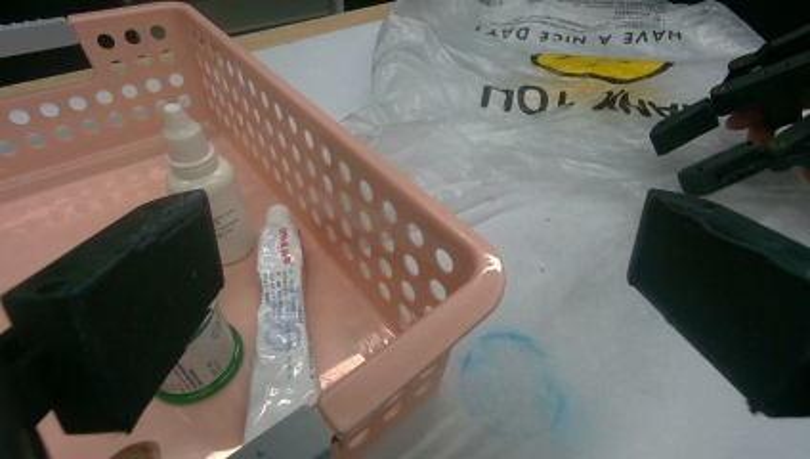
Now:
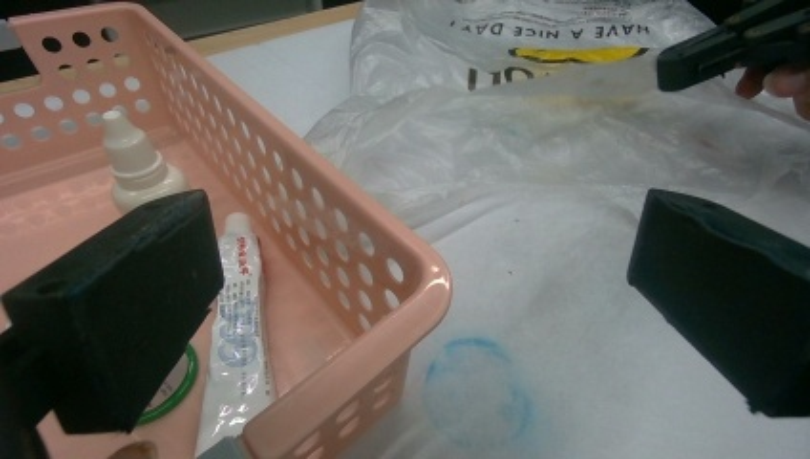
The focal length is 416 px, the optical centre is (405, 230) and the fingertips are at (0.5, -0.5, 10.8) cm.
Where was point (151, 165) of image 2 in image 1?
[205, 156]
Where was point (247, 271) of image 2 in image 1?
[289, 261]
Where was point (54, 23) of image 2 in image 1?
[109, 21]
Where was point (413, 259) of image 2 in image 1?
[466, 249]
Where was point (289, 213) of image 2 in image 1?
[332, 205]
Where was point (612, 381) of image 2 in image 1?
[645, 378]
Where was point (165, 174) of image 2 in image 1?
[216, 165]
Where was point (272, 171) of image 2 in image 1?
[317, 164]
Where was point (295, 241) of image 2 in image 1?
[335, 233]
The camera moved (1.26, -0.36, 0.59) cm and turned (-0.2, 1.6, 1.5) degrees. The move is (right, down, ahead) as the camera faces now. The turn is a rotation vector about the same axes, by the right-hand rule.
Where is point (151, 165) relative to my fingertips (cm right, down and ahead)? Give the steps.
Same point in image 1: (205, 156)
Lens distortion: small
Corrected for the turn = (205, 156) rotated by (0.2, -1.6, -1.5) degrees = (188, 159)
Shift in x = 188 - 151 = 37 px
Pixels from centre = 188 - 405 = -217 px
Depth = (focal length * move right - pixels from centre * move ahead) / shift = (416 * 1.26 - (-217) * 0.59) / 37 = (524.16 - (-128.03)) / 37 = 652.19 / 37 = 17.6 cm
Right of the camera = (x - centre x) * depth / focal length = (151 - 405) * 17.6 / 416 = -10.7 cm
Down from the camera = (y - centre y) * depth / focal length = (165 - 230) * 17.6 / 416 = -2.8 cm
From the fingertips = (right, down, depth) - fingertips = (-10.7, -2.8, 17.6) - (0.5, -0.5, 10.8) = (-11.2, -2.3, 6.8) cm
Would closing now pinch that exact spot? no
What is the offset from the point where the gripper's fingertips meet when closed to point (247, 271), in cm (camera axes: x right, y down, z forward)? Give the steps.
Same point in image 1: (289, 261)
Lens distortion: small
Corrected for the turn = (289, 261) rotated by (0.2, -1.6, -1.5) degrees = (277, 263)
Shift in x = 277 - 247 = 30 px
Pixels from centre = 277 - 405 = -128 px
Depth = (focal length * move right - pixels from centre * move ahead) / shift = (416 * 1.26 - (-128) * 0.59) / 30 = (524.16 - (-75.52)) / 30 = 599.68 / 30 = 20.0 cm
Right of the camera = (x - centre x) * depth / focal length = (247 - 405) * 20.0 / 416 = -7.6 cm
Down from the camera = (y - centre y) * depth / focal length = (271 - 230) * 20.0 / 416 = 2.0 cm
From the fingertips = (right, down, depth) - fingertips = (-7.6, 2.0, 20.0) - (0.5, -0.5, 10.8) = (-8.1, 2.5, 9.2) cm
Would closing now pinch that exact spot? no
